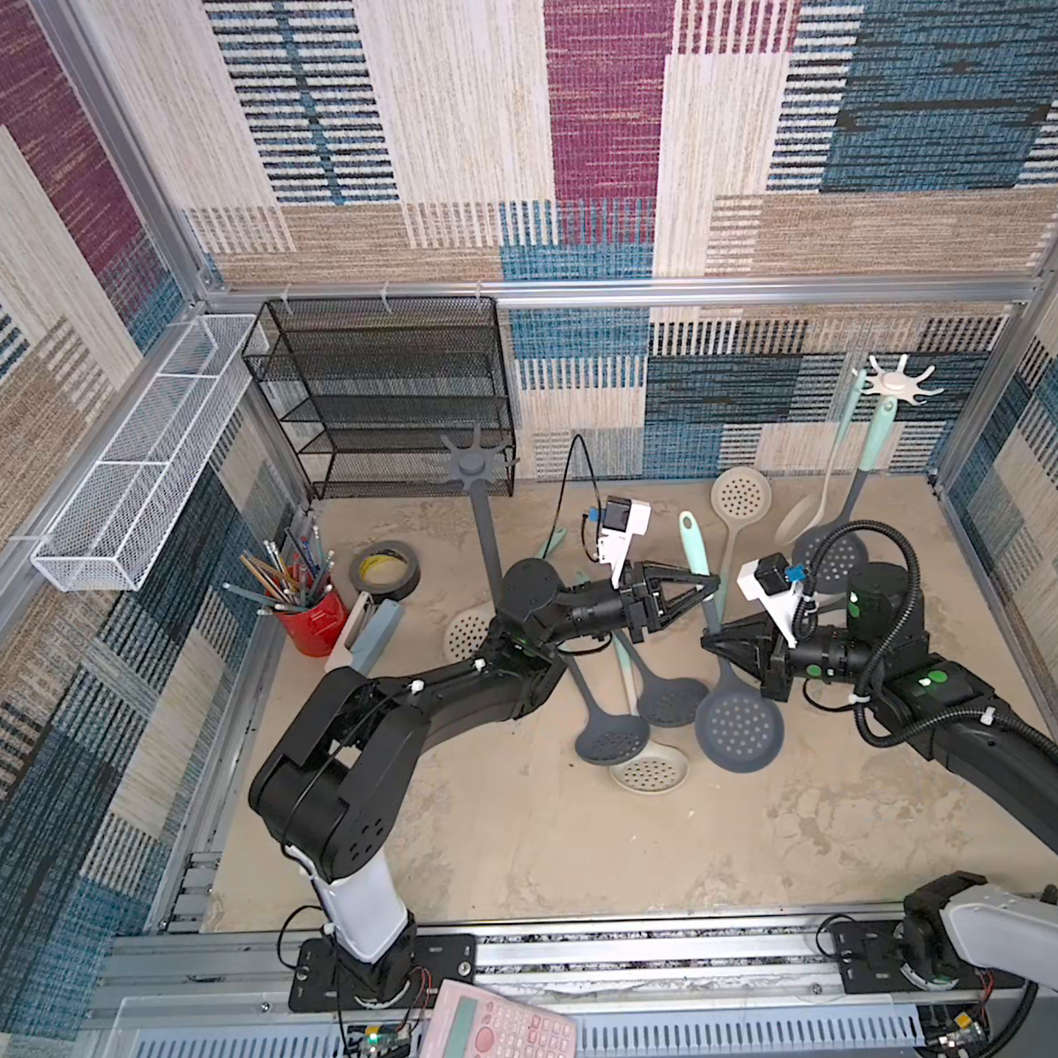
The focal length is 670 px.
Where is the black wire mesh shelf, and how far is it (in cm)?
(373, 394), 110.2 cm
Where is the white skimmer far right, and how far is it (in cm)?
(741, 495), 117.5 cm
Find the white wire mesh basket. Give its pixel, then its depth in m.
(111, 528), 0.720 m
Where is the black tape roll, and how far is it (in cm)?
(413, 565), 108.8 cm
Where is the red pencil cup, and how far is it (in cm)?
(311, 615), 93.2 cm
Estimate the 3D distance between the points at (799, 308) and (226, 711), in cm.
105.4
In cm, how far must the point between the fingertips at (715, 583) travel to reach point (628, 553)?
10.1
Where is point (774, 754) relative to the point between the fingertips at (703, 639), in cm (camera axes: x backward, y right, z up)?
-1.3, 8.4, -13.3
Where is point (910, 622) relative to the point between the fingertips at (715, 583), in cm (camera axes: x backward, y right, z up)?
11.3, 15.8, -3.0
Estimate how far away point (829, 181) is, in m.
0.852
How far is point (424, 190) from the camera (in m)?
0.851
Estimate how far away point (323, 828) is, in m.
0.468
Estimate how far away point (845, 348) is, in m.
1.064
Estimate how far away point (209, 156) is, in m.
0.815
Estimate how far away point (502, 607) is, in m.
0.646
